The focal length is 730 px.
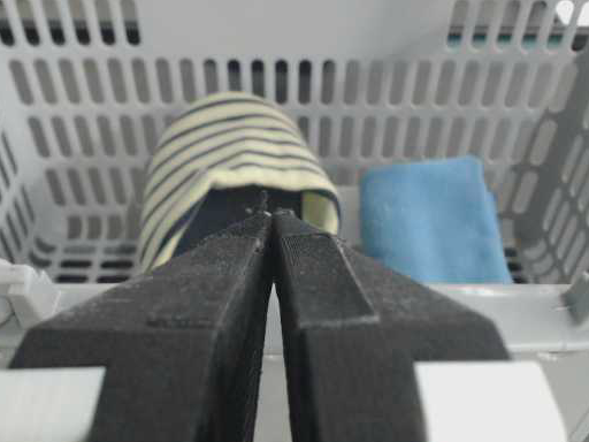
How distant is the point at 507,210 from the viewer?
1.819ft

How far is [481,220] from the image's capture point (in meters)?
0.419

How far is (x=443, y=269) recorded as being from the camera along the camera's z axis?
39.8 centimetres

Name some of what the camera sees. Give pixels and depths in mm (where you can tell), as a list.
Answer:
- slipper (227, 151)
- blue cloth (431, 219): 421 mm

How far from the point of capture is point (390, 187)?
1.449 feet

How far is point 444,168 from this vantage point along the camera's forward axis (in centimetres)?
44.4

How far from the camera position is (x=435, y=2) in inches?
17.29

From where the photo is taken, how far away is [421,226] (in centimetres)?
41.7
